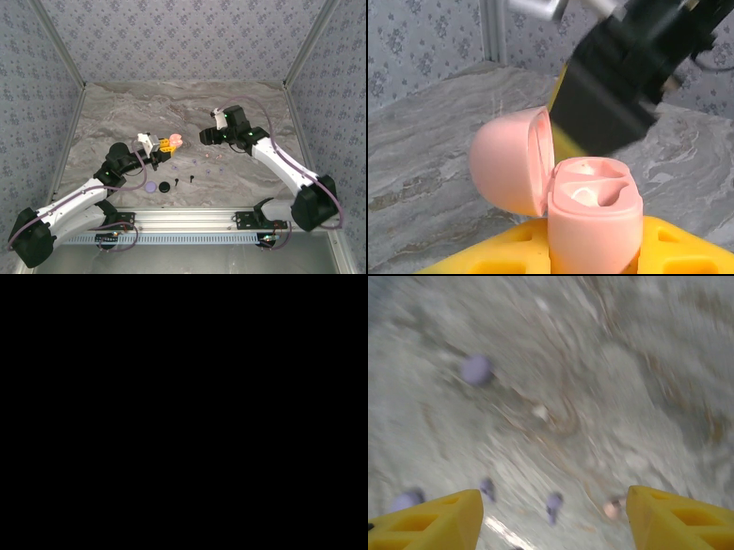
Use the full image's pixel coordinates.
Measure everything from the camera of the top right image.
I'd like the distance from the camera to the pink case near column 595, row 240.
7.0 cm
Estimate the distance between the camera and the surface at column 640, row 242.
7.5 cm
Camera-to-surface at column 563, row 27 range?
84.2 cm
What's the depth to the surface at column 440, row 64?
82.8 cm
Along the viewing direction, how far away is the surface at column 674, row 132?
61.9 cm
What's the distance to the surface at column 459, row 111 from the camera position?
68.2 cm
